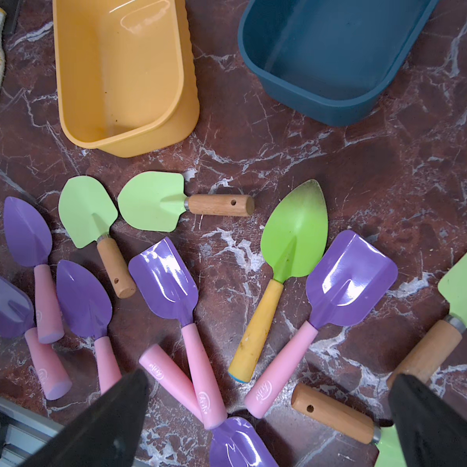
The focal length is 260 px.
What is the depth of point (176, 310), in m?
0.320
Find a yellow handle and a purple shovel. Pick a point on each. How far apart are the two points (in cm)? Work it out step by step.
Yellow handle: pixel (256, 333), depth ≈ 27.5 cm
Purple shovel: pixel (352, 278), depth ≈ 27.4 cm
Difference in the image plane ≈ 11.3 cm
Depth difference = 27.5 - 27.4 = 0.1 cm
Distance = √(difference in the image plane² + depth difference²) = √(11.3² + 0.1²) = 11.3 cm
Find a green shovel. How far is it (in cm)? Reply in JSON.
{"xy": [294, 234], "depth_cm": 30.2}
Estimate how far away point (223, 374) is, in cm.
30.7
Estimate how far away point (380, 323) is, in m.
0.277
